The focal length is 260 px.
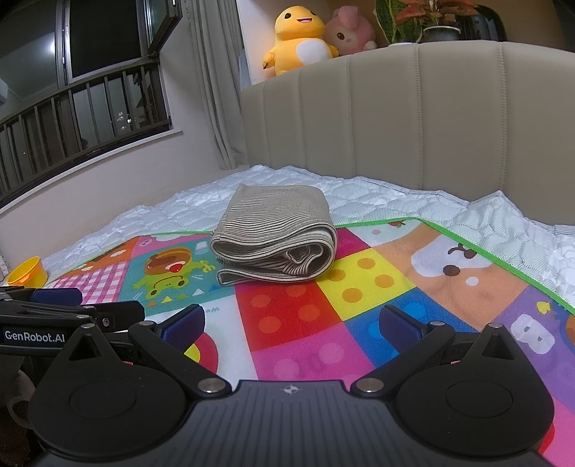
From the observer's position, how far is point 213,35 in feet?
4.144

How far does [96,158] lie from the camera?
121.1 cm

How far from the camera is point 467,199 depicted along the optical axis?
1.382 ft

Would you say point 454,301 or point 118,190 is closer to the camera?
point 454,301

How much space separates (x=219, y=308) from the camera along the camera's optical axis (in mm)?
285

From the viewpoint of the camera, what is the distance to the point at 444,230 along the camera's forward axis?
32.7 centimetres

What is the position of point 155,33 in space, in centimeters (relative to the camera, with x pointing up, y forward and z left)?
(124.8, 107.6, 80.4)

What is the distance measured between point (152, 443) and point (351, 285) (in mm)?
266

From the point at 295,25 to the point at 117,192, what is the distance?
1.301 m

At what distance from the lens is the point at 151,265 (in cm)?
39.5

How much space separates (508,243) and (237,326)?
355 millimetres

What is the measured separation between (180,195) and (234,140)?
933mm

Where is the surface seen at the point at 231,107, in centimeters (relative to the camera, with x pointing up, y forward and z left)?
(83.2, 147.3, 36.4)

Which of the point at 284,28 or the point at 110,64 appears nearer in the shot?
the point at 284,28

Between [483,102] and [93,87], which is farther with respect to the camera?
[93,87]

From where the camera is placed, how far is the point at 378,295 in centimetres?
26.4

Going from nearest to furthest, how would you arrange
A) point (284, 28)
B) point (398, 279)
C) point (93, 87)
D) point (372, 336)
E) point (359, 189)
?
point (372, 336) → point (398, 279) → point (359, 189) → point (284, 28) → point (93, 87)

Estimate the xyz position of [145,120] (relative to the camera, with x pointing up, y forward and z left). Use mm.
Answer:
(757, 1362, 897)

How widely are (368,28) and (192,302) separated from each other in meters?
1.144

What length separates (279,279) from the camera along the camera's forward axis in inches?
11.86

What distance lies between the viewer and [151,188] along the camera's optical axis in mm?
1449

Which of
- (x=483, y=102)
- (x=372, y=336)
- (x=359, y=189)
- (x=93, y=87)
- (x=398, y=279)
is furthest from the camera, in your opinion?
(x=93, y=87)

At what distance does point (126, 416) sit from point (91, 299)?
0.391m
